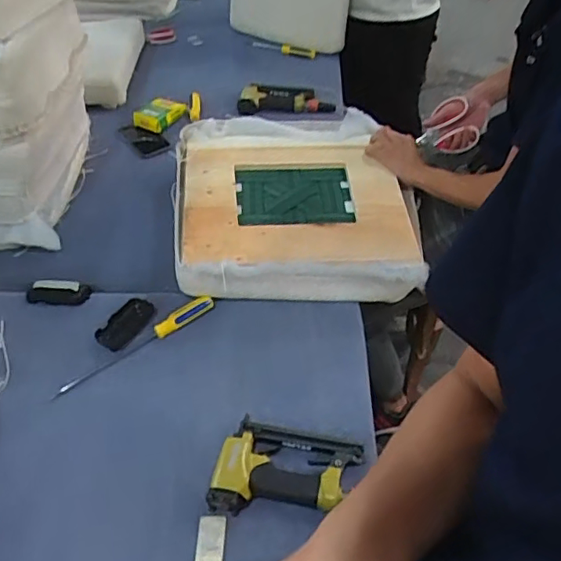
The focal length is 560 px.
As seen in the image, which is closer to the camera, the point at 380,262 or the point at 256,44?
the point at 380,262

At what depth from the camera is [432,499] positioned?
0.390m

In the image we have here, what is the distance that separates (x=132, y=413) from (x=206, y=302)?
238mm

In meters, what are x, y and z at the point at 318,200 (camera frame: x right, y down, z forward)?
(0.077, -0.163, 1.139)

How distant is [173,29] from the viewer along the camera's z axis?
6.841 feet

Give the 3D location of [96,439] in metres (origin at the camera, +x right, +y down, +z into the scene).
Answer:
(-0.269, 0.232, 0.820)

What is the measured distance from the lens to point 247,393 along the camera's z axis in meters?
0.893

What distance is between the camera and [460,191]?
1060 millimetres

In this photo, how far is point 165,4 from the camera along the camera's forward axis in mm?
2136

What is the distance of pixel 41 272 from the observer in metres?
1.131

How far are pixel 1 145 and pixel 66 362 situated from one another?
0.405 m

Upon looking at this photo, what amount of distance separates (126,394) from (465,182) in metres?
0.717

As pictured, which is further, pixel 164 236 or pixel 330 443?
pixel 164 236

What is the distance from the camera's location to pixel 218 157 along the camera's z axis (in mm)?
1225

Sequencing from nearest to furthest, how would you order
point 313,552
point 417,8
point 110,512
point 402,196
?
1. point 313,552
2. point 110,512
3. point 402,196
4. point 417,8

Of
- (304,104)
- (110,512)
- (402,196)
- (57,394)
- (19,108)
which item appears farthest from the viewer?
(304,104)

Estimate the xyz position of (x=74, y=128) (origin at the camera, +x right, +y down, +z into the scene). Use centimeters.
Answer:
(-45.9, -33.9, 125.3)

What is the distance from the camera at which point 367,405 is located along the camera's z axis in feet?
2.792

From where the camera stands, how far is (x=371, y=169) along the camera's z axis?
1229mm

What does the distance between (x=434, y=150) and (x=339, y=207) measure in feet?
1.025

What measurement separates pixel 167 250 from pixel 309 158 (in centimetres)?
37.5

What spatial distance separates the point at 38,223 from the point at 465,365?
924 mm

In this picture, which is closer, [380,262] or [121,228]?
[380,262]
